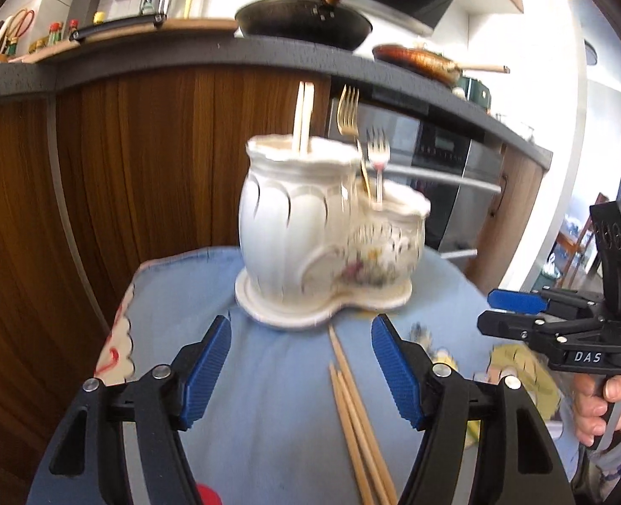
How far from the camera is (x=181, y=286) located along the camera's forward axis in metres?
0.237

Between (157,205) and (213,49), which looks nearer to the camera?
(213,49)

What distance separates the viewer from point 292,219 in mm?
163

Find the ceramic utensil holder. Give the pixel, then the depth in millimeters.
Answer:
(319, 237), 171 millimeters

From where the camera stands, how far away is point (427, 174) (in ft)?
1.554

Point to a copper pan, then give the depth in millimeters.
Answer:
[420, 62], 573 millimeters

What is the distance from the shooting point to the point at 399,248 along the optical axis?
20.7 centimetres

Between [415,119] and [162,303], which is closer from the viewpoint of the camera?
[162,303]

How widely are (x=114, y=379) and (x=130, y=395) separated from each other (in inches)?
5.30

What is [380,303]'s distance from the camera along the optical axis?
24.2 centimetres

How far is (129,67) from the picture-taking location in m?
0.221

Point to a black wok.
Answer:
(302, 22)

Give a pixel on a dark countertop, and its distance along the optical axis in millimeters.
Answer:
[201, 55], 255 millimeters

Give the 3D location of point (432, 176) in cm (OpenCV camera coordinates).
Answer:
(25.3, -15.7, 47.9)

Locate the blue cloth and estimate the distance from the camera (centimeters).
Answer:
(269, 401), 16.0 centimeters

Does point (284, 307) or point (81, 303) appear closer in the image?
point (284, 307)

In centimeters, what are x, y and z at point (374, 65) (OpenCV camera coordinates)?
(10.8, -30.7, 33.8)

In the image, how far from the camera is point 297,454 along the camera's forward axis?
0.424 feet

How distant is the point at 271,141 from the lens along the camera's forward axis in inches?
7.75

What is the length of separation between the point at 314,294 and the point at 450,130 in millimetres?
562

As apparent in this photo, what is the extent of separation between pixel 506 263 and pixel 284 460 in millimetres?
1268

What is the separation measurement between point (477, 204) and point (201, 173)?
728 mm
